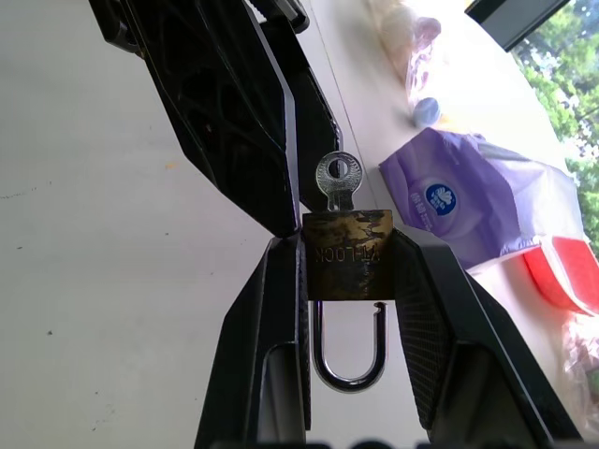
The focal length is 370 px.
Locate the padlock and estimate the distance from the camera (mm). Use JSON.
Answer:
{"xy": [347, 254], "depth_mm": 93}

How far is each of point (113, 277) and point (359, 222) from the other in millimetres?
136

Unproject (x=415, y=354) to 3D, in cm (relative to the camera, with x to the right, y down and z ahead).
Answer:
(2.4, 2.6, 7.4)

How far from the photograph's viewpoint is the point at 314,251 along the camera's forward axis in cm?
9.4

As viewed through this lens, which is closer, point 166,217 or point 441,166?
point 166,217

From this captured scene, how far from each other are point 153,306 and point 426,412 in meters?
0.147

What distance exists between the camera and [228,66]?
0.258 feet

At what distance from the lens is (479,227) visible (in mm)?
264

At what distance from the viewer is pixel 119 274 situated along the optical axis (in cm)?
17.9

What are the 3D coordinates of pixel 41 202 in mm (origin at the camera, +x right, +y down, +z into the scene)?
(-120, -10, 173)

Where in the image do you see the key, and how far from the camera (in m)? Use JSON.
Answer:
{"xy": [336, 181], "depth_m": 0.098}

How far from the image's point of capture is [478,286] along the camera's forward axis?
68 mm

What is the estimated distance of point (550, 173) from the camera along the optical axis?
0.272m

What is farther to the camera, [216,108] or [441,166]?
[441,166]

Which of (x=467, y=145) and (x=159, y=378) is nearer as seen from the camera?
(x=159, y=378)

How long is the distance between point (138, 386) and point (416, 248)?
0.145 m

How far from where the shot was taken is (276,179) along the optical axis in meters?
0.091

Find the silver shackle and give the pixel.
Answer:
(349, 347)

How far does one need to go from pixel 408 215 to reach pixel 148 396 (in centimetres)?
23.0

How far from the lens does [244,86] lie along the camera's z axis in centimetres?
8.0
